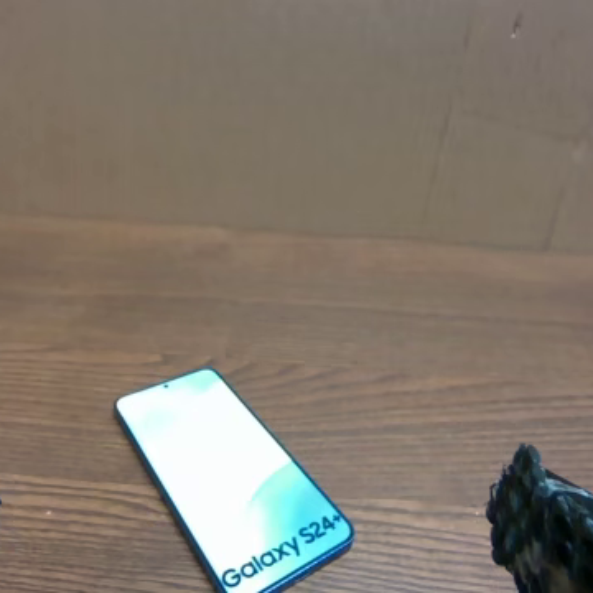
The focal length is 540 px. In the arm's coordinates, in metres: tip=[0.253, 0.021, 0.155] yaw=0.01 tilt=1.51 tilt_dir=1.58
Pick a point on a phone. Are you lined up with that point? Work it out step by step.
Phone: at (264, 526)
Where the gripper would land if lowered vertically: below the image
Offset right in the image ~ 0.016 m
Offset up in the image ~ 0.111 m
Image right, in the arm's axes = (cos(yaw), sin(yaw)) = (cos(0.01), sin(0.01)) = (1.000, 0.010)
Image up, in the arm's axes = (-sin(yaw), cos(yaw)) = (-0.010, 1.000)
Move = offset right * image right + offset up * image up = 0.016 * (1.000, 0.010) + 0.111 * (-0.010, 1.000) = (0.015, 0.111) m
New position = tip + move = (0.253, 0.021) + (0.015, 0.111) = (0.268, 0.132) m
Length of the move = sqrt(0.015**2 + 0.111**2) = 0.112 m
Lined up (within 0.02 m)? 0.112 >= 0.02, so no
